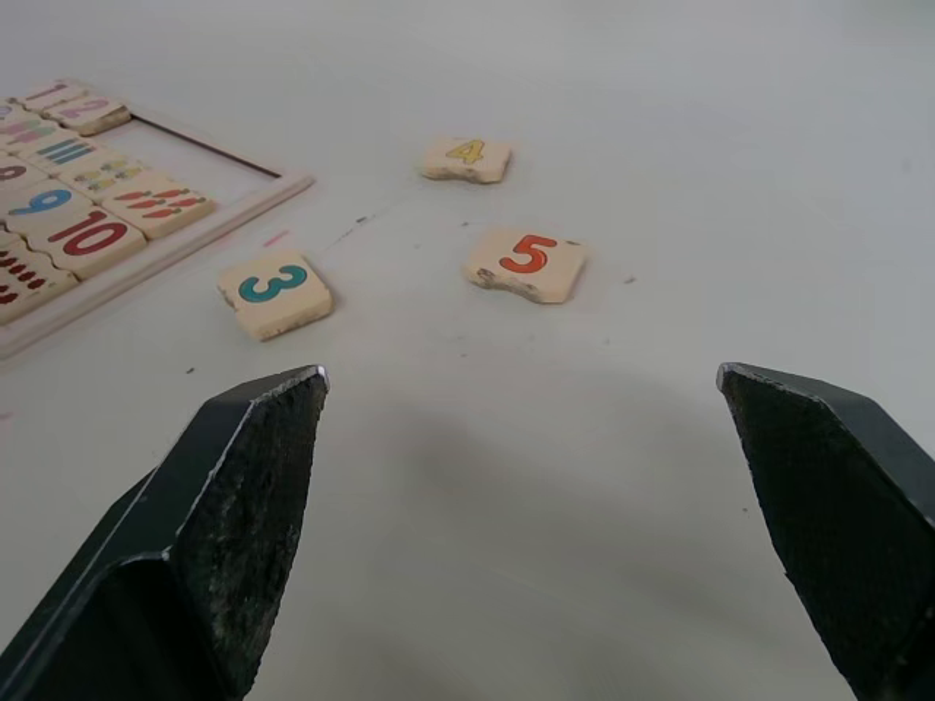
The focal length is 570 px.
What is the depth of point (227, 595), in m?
0.06
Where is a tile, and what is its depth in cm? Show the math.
Pixel: (278, 295)
Endpoints: (235, 309), (318, 276)
Size in pixels = √((318 − 235)² + (309 − 276)²) = 89 px
Physical size ≈ 2.7 cm
Depth = focal length × physical size ÷ size in pixels = 570 × 2.7 ÷ 89 = 17.3 cm
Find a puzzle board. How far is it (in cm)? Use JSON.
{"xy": [249, 186], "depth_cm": 22.9}
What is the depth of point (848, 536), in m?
0.07
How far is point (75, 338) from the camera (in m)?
0.17
